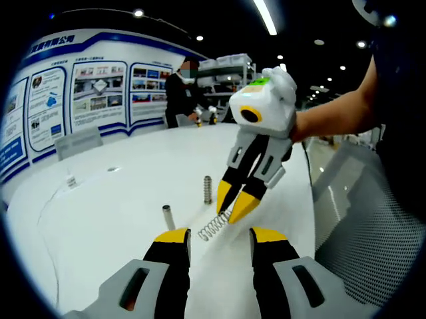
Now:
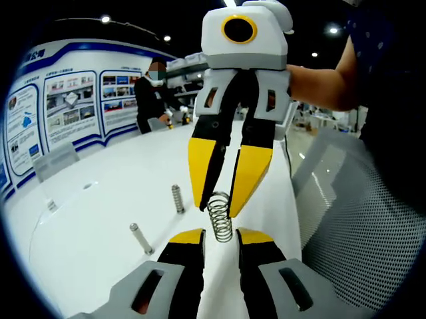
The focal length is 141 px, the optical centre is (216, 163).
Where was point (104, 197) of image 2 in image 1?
[130, 181]
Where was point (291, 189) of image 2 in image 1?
[311, 195]
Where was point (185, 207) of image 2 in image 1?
[212, 198]
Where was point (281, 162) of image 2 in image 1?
[304, 171]
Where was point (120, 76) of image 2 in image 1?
[151, 70]
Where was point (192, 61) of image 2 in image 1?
[223, 63]
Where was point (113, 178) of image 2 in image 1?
[140, 165]
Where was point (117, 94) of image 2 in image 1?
[146, 87]
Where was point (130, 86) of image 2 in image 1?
[160, 81]
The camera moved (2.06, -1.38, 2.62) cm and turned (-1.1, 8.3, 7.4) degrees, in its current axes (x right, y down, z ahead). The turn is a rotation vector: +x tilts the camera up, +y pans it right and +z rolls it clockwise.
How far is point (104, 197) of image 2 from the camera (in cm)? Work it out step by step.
In image 1: (130, 181)
Lens distortion: too large to triangulate
Estimated depth ≈ 28.5 cm
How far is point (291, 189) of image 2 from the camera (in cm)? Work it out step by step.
In image 1: (311, 195)
Lens distortion: too large to triangulate
Estimated depth ≈ 30.2 cm
